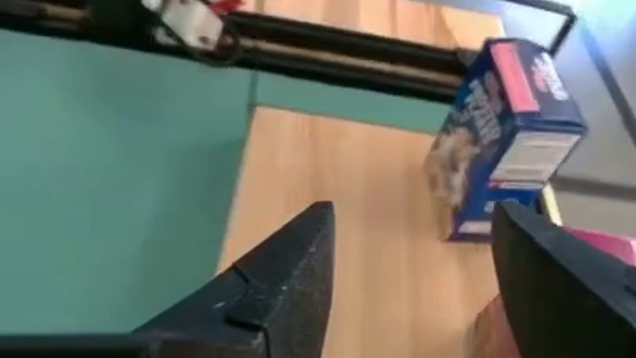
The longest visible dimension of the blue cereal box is 4.4 inches.
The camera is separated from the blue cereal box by 10.7 inches.
